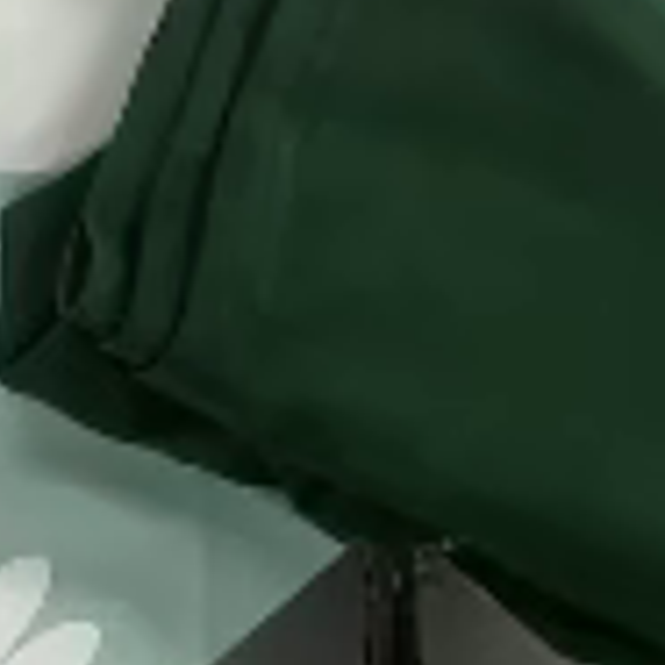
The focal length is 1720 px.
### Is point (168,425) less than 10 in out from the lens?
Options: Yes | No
No

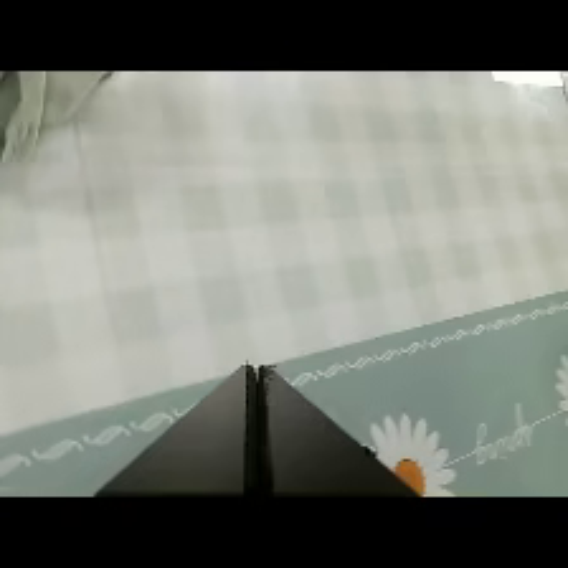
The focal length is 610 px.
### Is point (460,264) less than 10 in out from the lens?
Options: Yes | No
No

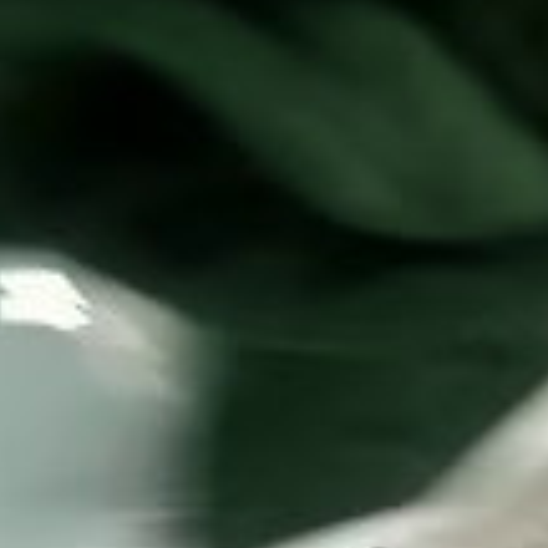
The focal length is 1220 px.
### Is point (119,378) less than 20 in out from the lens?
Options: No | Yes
Yes

